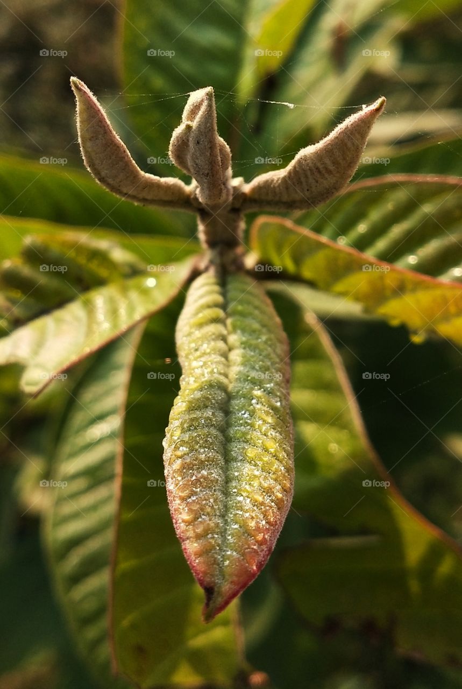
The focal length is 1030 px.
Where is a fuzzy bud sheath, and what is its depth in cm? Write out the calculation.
Pixel: (316, 167)
Endpoints: (246, 208), (383, 107)
Size in pixels = √((383 - 246)² + (208 - 107)²) = 170 px
Real size ≈ 2.5 cm
Depth = focal length · real size / size in pixels = 1030 · 2.5 / 170 = 15.1 cm
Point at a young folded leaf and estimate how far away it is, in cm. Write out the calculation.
Pixel: (230, 433)
Endpoints: (211, 618), (233, 273)
Size in pixels = √((233 - 211)² + (618 - 273)²) = 346 px
Real size ≈ 4.8 cm
Depth = focal length · real size / size in pixels = 1030 · 4.8 / 346 = 14.3 cm
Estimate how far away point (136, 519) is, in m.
0.19
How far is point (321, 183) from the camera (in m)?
0.15
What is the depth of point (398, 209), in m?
0.19
